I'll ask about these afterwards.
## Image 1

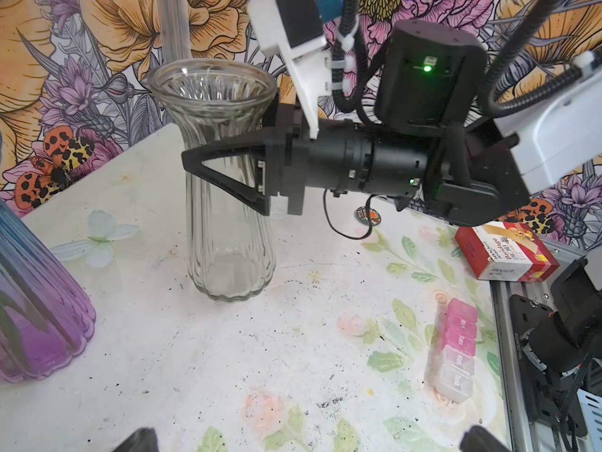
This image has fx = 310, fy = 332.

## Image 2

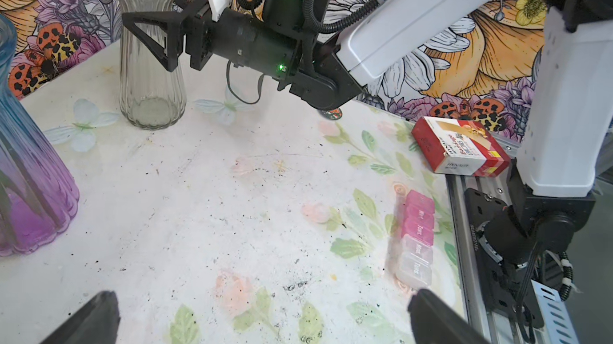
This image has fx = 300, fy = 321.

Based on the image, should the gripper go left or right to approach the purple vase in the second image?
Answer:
left
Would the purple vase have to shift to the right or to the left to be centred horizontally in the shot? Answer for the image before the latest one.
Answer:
right
